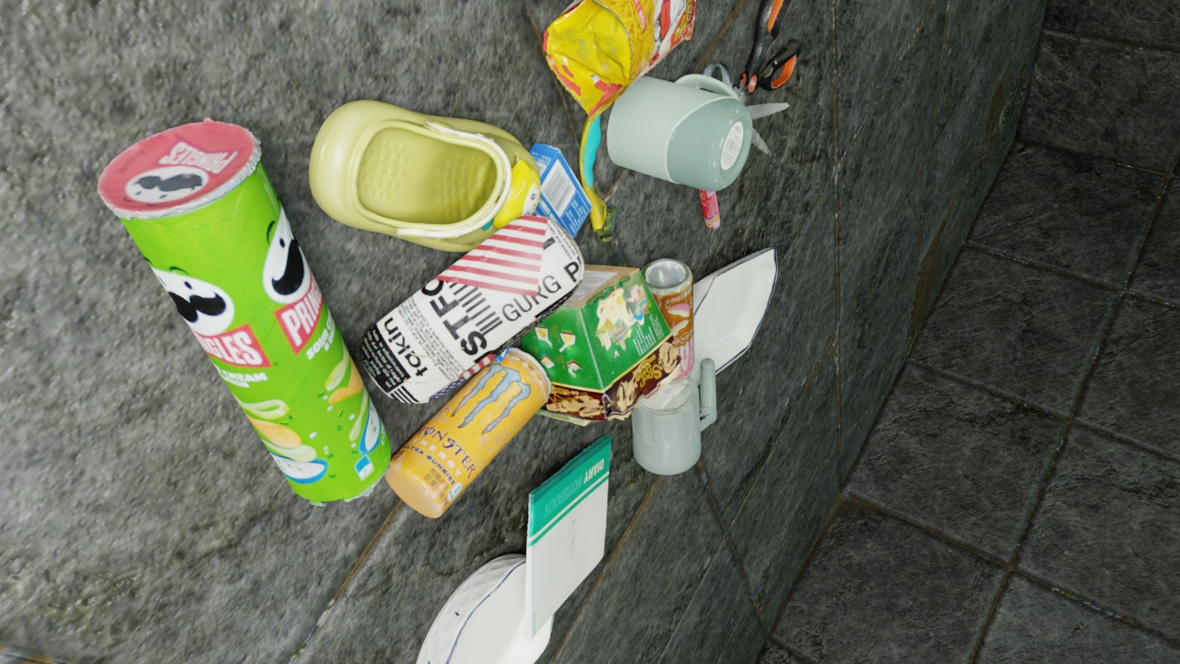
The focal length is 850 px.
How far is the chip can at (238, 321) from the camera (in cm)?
46.5
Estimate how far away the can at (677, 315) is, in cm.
93.2
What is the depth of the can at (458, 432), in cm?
67.6
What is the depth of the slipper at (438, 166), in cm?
53.9
